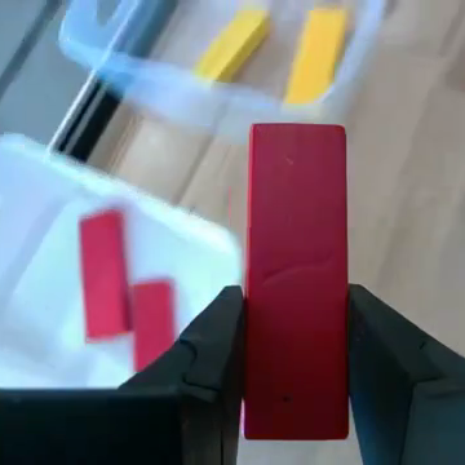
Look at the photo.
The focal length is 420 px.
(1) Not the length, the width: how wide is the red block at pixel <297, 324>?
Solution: About 2.4 centimetres across.
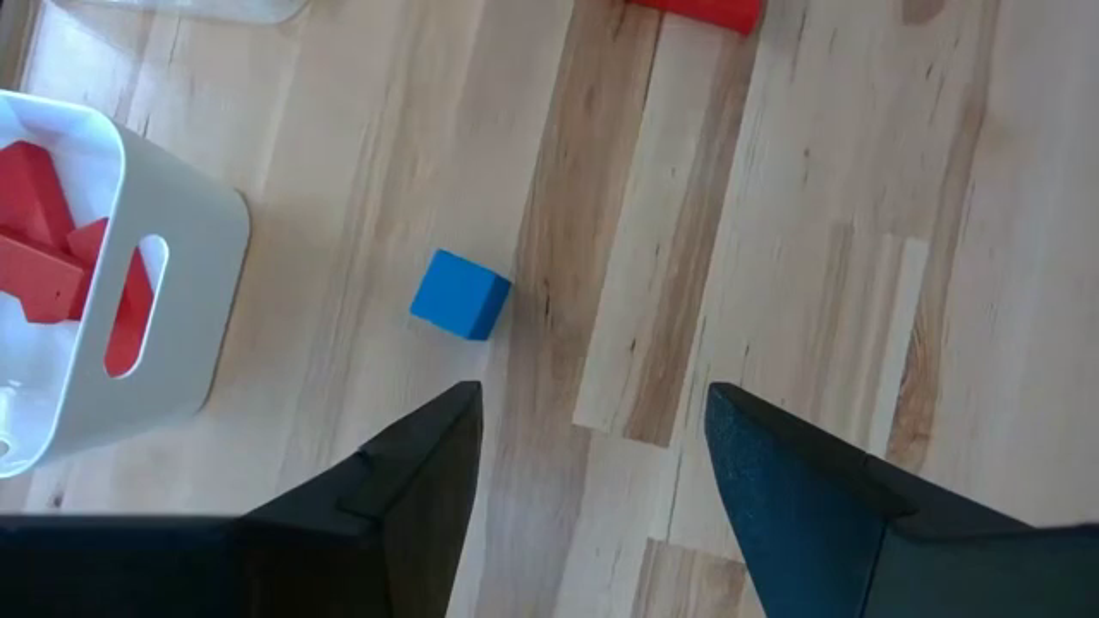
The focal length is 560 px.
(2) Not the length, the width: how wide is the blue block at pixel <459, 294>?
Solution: About 3.6 centimetres across.
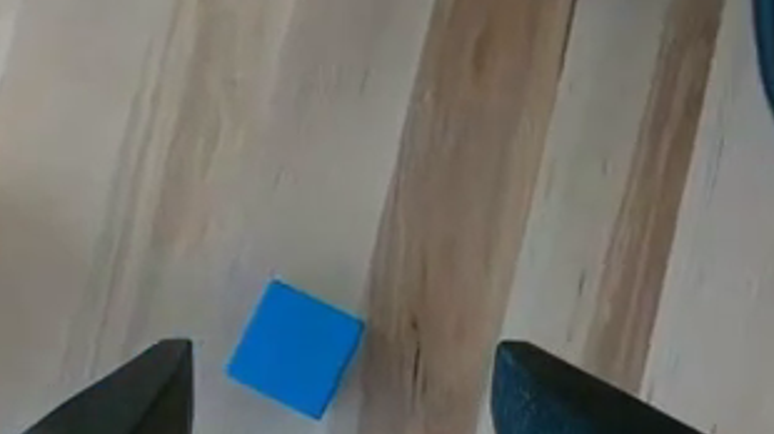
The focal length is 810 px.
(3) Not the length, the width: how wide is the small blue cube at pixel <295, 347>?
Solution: About 3.0 centimetres across.
